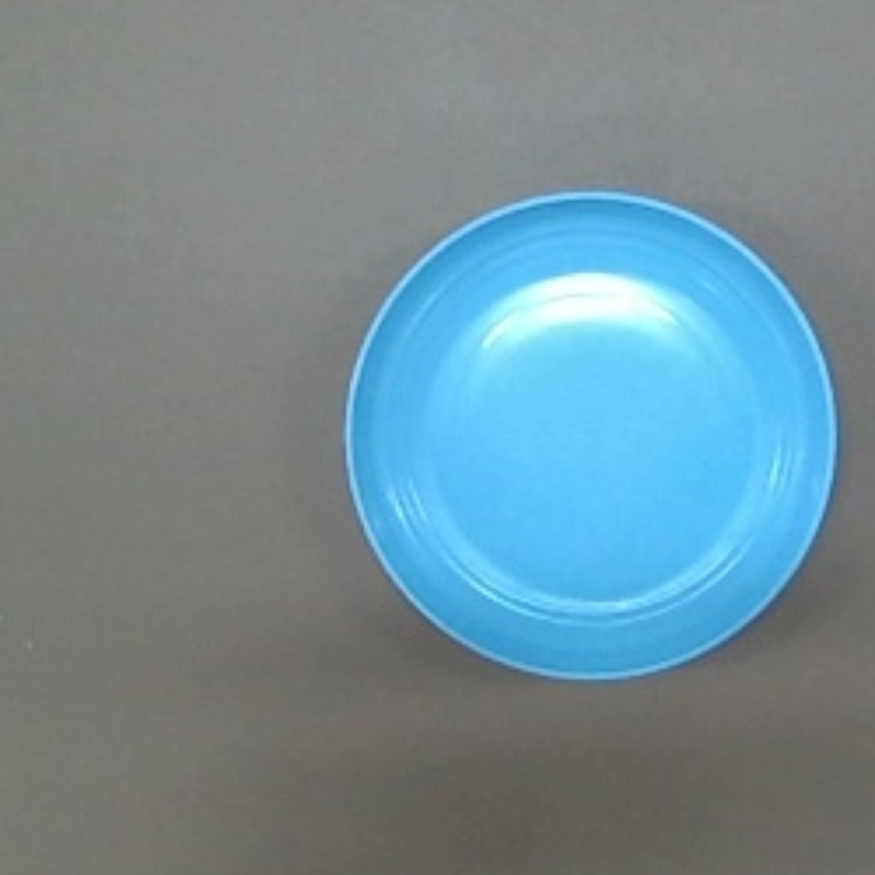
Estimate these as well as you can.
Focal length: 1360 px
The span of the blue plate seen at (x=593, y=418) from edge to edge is 197mm.
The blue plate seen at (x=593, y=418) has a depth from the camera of 566mm.
